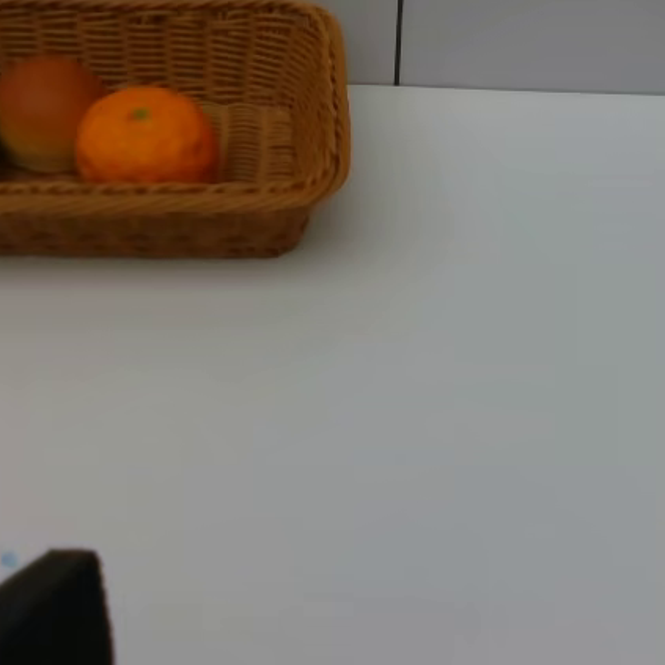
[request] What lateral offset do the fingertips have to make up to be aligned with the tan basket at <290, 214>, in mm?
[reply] 88 mm to the left
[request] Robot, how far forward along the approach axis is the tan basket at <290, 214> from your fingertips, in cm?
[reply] Approximately 38.4 cm
